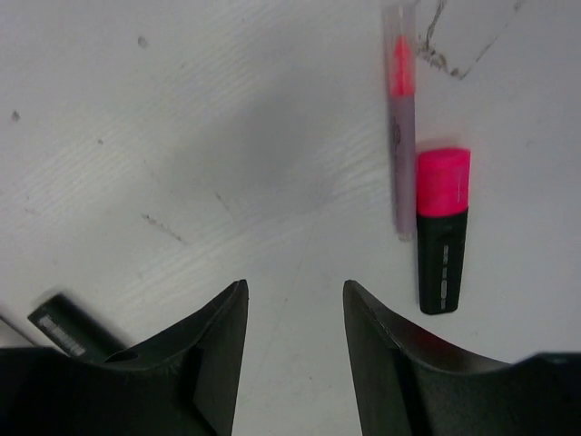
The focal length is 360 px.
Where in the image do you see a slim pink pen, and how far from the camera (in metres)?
(399,126), 0.180 metres

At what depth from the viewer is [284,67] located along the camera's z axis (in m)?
0.17

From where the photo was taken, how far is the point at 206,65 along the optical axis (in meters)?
0.17

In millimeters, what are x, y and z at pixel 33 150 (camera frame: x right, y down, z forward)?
(-137, -38, 183)

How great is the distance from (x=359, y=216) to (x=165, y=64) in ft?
0.42

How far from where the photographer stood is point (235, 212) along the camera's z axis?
0.663ft

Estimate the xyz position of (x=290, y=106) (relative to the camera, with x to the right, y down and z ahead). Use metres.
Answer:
(-0.003, -0.059, 0.180)

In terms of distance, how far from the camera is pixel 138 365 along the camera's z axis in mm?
69

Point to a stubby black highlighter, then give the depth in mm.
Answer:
(441, 269), 209 mm

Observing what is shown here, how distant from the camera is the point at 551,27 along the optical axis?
0.17 meters

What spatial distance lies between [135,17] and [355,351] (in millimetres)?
171

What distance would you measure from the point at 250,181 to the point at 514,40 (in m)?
0.15

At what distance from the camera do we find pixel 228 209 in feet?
0.66

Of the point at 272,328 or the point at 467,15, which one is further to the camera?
the point at 272,328

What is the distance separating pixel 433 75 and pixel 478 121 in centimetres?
3.6

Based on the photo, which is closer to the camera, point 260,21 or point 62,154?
point 260,21

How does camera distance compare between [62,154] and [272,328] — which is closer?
[62,154]

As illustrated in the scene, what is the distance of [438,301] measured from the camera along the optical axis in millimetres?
221

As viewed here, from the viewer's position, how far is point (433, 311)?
226mm
